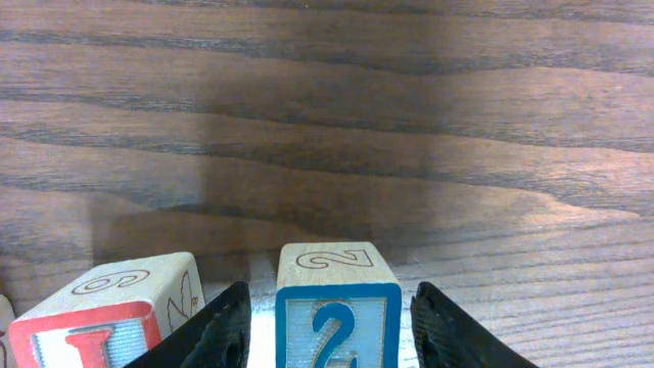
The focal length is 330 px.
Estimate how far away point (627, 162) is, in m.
0.113
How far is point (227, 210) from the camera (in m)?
0.101
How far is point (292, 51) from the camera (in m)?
0.096
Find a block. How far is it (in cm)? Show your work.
Position in the image: (339, 291)
Endpoints: (276, 305), (401, 305)
Size in pixels = 401 - 276 = 125 px
Real size ~ 2.9 cm
Distance from the camera = focal length * real size / size in pixels = 330 * 2.9 / 125 = 7.7 cm
